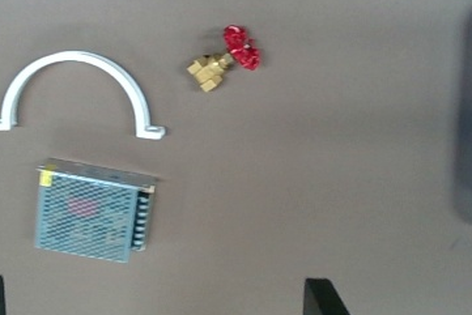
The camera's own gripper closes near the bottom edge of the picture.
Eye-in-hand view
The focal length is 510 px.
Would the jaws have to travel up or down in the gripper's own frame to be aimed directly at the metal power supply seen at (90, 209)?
Move the gripper down.

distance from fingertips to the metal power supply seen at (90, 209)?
Around 43.1 cm, I'd say.

